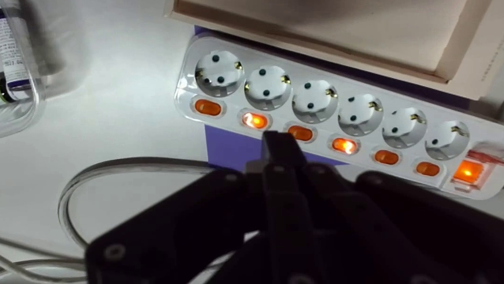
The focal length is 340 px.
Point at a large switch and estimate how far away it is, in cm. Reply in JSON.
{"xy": [468, 172], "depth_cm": 31.9}
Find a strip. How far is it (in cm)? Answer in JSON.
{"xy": [244, 104], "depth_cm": 29.5}
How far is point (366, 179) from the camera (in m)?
0.120
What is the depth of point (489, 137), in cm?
30.8
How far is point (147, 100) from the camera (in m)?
0.328
